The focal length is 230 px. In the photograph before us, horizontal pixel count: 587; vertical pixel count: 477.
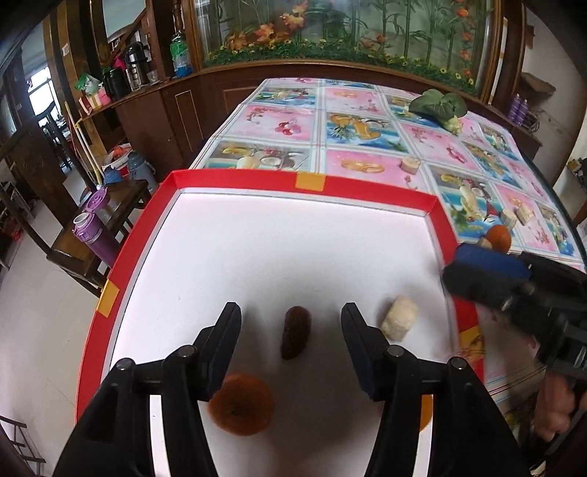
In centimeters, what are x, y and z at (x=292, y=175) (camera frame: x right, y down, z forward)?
(0.2, -6.2, 18.8)

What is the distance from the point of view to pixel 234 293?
0.150m

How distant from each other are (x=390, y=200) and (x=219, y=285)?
0.165m

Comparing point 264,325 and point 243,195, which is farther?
point 243,195

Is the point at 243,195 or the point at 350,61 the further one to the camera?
the point at 350,61

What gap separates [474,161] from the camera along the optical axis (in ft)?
0.931

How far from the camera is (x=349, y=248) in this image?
0.175m

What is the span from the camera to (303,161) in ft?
0.850

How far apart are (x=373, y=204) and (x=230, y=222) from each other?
0.428ft

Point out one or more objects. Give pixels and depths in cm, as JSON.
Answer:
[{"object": "orange", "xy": [242, 406], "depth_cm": 8.5}, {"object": "dark brown oblong fruit", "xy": [295, 332], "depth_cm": 12.2}, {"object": "red-rimmed white tray", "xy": [305, 185], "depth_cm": 19.4}, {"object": "worktop", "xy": [367, 110], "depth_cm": 37.4}, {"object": "leafy green vegetable", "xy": [438, 106], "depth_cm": 33.2}]

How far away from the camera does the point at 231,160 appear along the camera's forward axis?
9.91 inches

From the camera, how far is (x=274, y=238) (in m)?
0.179

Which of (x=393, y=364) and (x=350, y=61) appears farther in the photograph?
(x=350, y=61)

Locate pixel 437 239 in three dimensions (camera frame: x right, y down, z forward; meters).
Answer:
(0.133, -0.008, 0.174)

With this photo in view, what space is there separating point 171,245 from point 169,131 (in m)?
1.355

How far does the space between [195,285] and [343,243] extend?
119mm

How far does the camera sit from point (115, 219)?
595 mm

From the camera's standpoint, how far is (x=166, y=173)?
1.392 metres
